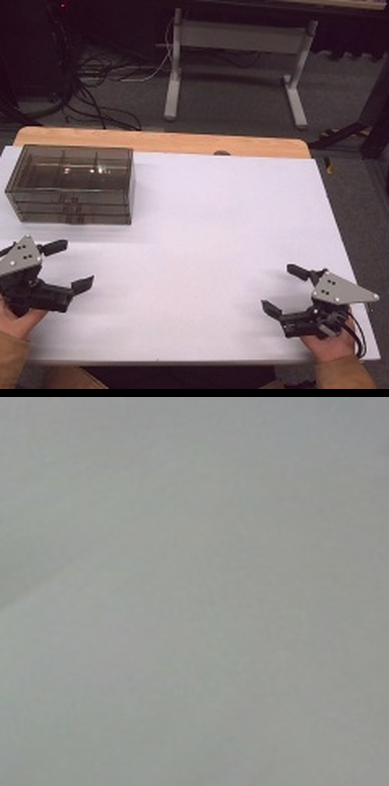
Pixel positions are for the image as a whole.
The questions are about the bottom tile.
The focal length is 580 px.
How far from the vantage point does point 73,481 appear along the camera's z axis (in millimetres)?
310

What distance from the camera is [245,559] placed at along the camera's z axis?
0.285 m

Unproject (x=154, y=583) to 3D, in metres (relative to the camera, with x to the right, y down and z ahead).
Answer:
(-0.018, -0.003, 0.256)

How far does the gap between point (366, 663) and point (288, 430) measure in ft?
0.709

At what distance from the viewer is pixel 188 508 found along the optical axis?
312mm

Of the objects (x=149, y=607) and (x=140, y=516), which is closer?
(x=149, y=607)

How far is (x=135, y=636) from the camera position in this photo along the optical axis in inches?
8.95

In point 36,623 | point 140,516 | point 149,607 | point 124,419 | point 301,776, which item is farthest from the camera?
point 124,419

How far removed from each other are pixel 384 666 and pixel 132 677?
0.337 feet

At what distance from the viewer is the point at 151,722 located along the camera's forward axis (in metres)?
0.196

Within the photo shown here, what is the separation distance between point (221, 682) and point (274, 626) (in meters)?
0.044

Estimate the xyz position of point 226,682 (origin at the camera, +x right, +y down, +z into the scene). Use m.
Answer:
(0.011, 0.034, 0.219)

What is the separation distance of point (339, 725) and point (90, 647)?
0.306ft

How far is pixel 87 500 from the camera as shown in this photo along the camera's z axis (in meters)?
0.298

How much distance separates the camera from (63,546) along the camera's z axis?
26.3cm

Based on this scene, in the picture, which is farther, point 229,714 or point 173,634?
point 173,634

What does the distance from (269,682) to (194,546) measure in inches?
3.41

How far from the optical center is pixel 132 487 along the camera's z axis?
31.7cm

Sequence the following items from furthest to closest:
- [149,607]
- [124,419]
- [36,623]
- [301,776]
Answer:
[124,419] > [149,607] > [36,623] > [301,776]

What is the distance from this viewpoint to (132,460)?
342 millimetres

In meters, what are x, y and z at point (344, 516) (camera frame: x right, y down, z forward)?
(0.078, -0.039, 0.337)

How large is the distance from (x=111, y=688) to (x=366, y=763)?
89 mm

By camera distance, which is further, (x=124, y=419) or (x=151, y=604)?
(x=124, y=419)
